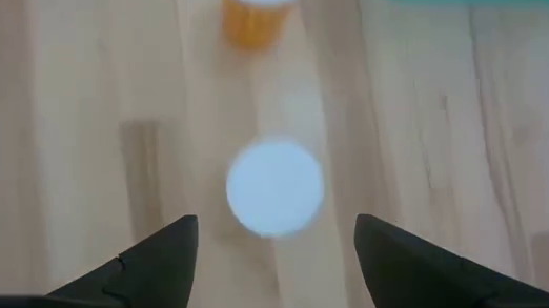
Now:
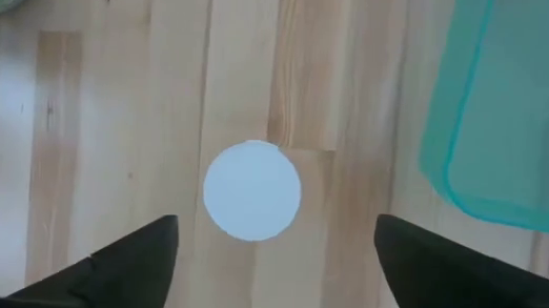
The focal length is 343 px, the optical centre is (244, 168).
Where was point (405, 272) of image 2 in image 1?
on the gripper
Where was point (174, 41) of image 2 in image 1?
out of view
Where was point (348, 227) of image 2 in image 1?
[330, 46]
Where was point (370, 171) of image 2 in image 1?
out of view
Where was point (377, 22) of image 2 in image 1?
out of view
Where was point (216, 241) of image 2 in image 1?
[208, 89]
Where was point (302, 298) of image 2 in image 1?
[305, 123]
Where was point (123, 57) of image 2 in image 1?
out of view
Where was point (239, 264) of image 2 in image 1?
[237, 106]
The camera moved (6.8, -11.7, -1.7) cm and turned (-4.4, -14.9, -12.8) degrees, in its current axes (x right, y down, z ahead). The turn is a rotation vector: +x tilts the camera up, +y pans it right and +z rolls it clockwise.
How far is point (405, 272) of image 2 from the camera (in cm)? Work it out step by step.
Match in image 1: it moves with the camera, so can't triangulate
Estimated depth ≈ 8.9 cm
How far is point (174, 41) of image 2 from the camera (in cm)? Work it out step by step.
Match in image 1: out of view, so can't triangulate
Estimated depth ≈ 23.7 cm
